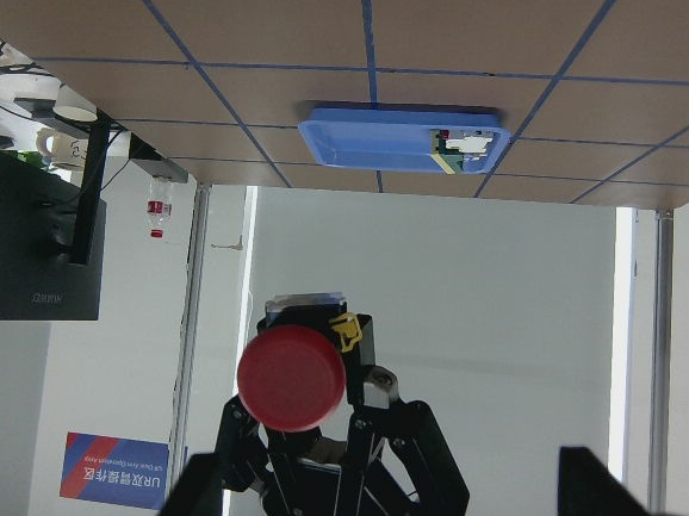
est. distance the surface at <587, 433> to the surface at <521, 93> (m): 2.1
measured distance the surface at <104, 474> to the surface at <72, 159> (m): 1.8
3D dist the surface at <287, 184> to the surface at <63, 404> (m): 2.0
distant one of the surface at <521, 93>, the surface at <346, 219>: surface at <346, 219>
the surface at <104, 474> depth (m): 2.6
